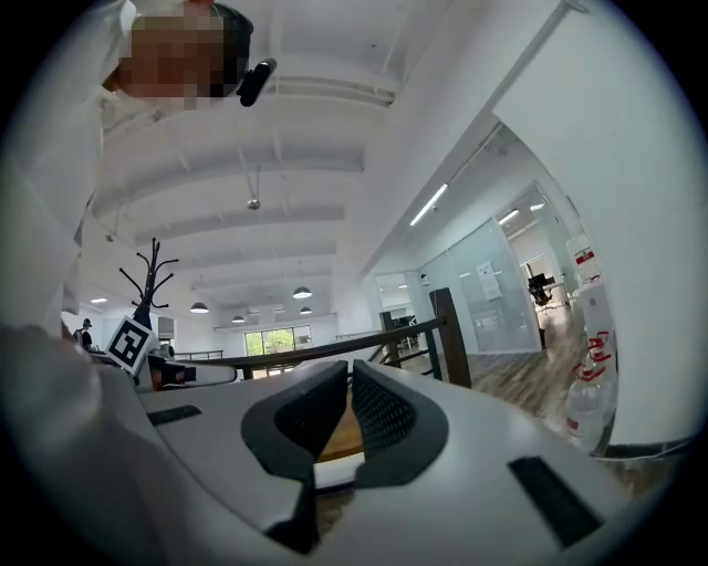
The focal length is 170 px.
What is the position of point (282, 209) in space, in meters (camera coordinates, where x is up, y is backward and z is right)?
(1.577, -3.271, -1.538)

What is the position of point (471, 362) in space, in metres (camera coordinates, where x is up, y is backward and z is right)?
(-1.549, -2.677, 2.290)

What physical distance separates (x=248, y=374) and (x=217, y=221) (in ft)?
11.965

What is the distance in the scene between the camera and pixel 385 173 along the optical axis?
75.96 inches

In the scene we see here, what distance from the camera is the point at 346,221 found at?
3.722 metres

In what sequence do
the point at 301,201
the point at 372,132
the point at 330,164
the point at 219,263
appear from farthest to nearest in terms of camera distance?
1. the point at 219,263
2. the point at 301,201
3. the point at 330,164
4. the point at 372,132

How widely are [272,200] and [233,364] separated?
3127mm

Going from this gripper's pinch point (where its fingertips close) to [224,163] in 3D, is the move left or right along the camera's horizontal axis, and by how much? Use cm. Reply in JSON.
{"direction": "left", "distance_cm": 199.5}

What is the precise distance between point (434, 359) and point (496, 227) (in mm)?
2685

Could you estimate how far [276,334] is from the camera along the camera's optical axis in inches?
244.05

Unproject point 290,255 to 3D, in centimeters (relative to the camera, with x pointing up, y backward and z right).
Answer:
(77.3, -462.8, -184.3)

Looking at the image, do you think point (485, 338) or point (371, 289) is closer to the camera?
point (485, 338)

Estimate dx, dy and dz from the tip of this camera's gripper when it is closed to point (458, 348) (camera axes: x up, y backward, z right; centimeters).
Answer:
(-57.4, -126.4, 99.4)

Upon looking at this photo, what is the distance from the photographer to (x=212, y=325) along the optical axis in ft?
17.861

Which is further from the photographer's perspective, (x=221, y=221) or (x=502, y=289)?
(x=221, y=221)

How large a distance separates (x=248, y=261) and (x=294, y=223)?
6.100 ft

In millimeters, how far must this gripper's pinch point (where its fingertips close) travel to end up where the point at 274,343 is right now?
7174

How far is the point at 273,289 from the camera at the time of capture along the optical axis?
240.86 inches

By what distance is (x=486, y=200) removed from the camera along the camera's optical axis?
93.79 inches

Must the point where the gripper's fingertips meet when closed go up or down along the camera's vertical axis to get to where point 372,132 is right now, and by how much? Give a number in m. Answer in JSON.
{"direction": "up", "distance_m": 2.299}

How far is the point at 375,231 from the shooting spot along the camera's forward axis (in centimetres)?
244.1

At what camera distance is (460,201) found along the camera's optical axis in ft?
9.437

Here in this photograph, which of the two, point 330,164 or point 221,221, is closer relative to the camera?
point 330,164

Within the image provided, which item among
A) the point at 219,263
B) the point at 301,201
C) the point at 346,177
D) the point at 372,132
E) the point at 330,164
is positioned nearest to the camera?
the point at 372,132

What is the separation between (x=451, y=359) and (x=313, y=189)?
11.420 ft

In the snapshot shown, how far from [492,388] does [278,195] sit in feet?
15.090

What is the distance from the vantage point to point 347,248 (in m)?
3.878
